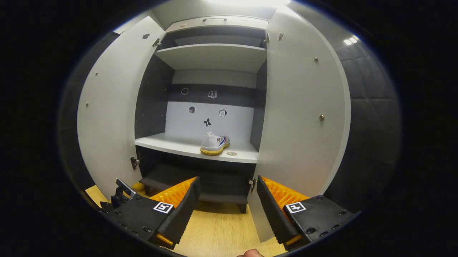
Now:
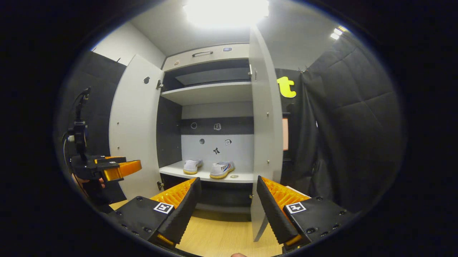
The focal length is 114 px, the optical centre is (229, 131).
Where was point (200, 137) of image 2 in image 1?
[191, 104]
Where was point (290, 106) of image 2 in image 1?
hidden
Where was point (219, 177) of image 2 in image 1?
[213, 153]
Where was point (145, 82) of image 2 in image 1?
[143, 37]
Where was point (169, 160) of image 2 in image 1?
[149, 130]
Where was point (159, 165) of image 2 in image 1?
[136, 135]
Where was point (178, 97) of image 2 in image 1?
[174, 57]
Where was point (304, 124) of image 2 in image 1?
hidden
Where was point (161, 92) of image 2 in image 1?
[157, 50]
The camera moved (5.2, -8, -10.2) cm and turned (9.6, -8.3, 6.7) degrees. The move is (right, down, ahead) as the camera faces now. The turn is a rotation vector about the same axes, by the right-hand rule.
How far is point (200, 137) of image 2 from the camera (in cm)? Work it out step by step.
Match in image 1: (191, 104)
Lens distortion: too large to triangulate
Estimated depth ~ 73.4 cm
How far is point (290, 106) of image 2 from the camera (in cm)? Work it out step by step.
Match in image 1: hidden, so can't triangulate
Estimated depth ~ 98.7 cm
